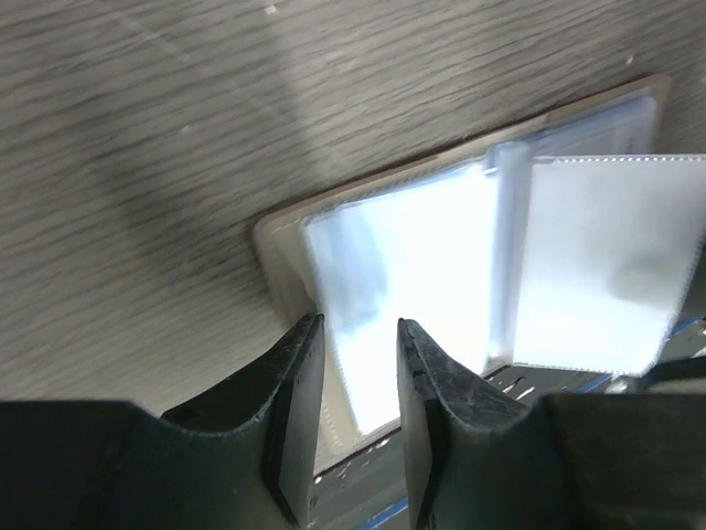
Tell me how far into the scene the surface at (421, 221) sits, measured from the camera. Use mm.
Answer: Measured from the camera, the surface at (421, 221) is 152 mm away.
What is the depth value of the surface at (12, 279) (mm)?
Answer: The range from the camera to the surface at (12, 279) is 110 mm.
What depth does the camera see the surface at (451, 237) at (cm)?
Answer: Relative to the camera, the surface at (451, 237) sits at a depth of 16.1 cm.
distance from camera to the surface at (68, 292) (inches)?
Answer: The distance between the lens and the surface at (68, 292) is 4.6 in.
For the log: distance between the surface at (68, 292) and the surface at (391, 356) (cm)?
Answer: The vector from the surface at (68, 292) to the surface at (391, 356) has a length of 10.9 cm.
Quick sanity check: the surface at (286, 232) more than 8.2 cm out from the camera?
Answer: yes
